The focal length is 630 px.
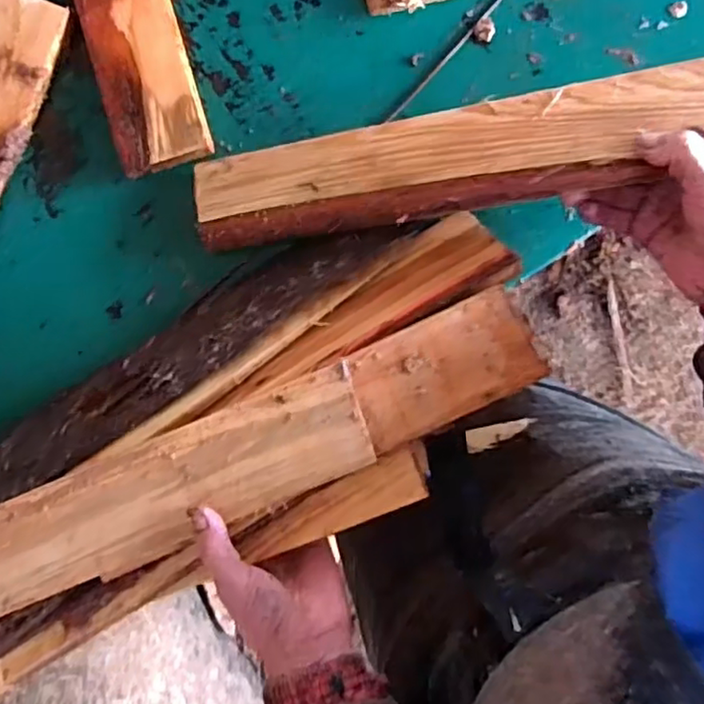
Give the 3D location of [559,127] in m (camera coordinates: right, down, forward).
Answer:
(0.140, -0.157, 0.418)

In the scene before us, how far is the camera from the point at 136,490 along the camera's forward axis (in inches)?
17.78

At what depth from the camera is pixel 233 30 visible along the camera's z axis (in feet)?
1.629

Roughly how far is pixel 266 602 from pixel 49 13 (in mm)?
483

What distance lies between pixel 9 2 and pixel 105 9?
8.2 centimetres

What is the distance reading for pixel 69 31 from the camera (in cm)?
48.8

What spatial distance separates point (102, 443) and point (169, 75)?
0.291 metres

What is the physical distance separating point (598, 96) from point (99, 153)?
39.2cm

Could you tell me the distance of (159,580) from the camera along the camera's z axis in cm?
47.5

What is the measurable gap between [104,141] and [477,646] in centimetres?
48.2

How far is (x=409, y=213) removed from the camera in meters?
0.447

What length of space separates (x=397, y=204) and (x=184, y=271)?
18.6 centimetres

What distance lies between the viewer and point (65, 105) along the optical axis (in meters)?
0.506

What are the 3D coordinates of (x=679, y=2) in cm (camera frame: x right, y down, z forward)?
(26.4, -28.7, 48.6)

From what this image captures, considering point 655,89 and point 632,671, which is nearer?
point 632,671

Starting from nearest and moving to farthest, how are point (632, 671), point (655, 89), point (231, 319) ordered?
point (632, 671) < point (655, 89) < point (231, 319)

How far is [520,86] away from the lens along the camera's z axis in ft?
1.622

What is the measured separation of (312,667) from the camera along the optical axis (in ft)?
1.451

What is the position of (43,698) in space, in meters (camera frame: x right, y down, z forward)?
(-0.369, 0.398, 0.807)

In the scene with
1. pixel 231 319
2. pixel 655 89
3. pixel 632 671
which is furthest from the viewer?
pixel 231 319

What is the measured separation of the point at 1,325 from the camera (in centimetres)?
51.0

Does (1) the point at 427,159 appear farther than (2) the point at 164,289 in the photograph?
No
